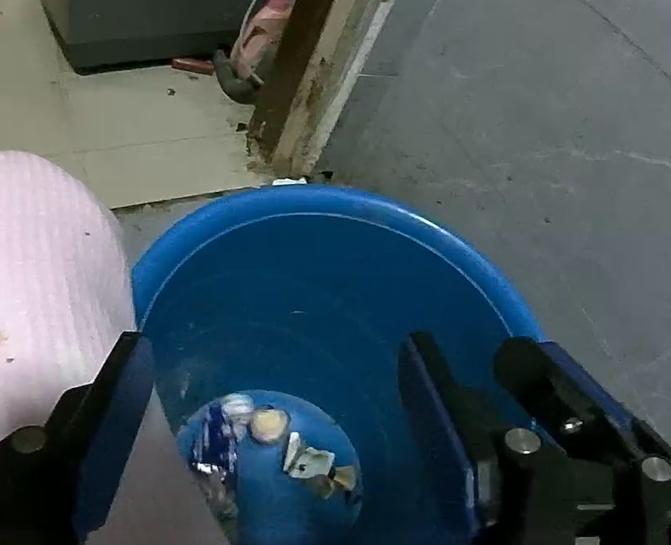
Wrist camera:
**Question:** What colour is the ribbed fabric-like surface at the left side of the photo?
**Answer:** Pale pink

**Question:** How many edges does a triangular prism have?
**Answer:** Nine

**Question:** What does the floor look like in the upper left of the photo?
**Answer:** It is a pale, cream-coloured floor with thin tile lines and a few bits of debris.

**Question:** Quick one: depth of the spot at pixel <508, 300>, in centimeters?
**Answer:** 33.2 centimetres

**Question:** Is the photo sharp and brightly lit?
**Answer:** No, it is somewhat soft and grainy, with fairly dim lighting.

